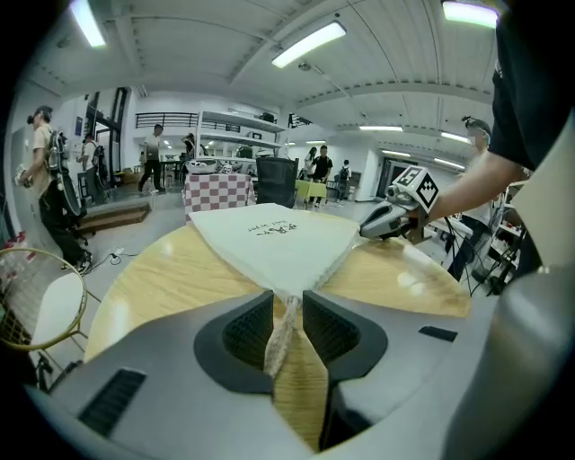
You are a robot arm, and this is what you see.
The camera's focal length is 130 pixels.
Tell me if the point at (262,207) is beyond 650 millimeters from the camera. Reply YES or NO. NO
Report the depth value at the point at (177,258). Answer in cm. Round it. Its depth is about 16 centimeters.
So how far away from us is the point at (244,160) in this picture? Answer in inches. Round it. That's 96 inches.
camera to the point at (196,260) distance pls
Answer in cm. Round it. About 16 centimeters.
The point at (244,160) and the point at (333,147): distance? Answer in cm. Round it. It's about 459 centimeters.
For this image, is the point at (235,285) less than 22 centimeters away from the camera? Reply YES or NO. YES
